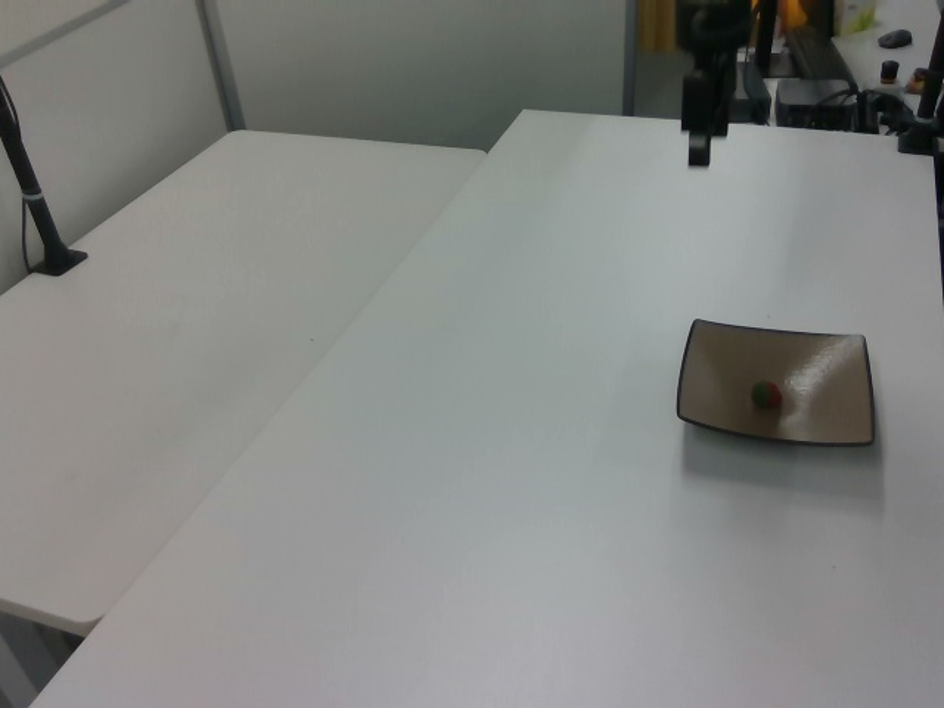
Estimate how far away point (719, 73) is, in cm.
92.2
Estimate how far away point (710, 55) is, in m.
0.898
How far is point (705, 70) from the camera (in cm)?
90.6
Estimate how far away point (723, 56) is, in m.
0.932
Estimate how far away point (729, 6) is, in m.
0.872
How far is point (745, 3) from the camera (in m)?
0.879
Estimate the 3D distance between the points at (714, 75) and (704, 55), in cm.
2.3
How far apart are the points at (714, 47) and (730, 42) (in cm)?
1.6
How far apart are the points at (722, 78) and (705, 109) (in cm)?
5.2
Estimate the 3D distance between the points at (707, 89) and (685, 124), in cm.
4.1
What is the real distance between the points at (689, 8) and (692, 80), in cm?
7.1
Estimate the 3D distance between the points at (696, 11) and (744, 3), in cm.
4.5
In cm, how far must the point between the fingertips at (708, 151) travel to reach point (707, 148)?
5.4
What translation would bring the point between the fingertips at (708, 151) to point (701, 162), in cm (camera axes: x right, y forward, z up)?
-2.0, -4.7, -2.3
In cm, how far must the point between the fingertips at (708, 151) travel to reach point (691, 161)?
5.6
